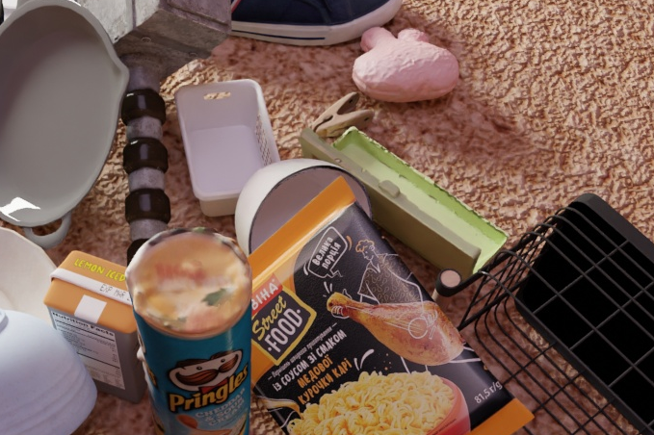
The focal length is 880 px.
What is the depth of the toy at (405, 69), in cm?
88.0
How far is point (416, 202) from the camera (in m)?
0.755
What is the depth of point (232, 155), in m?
0.778
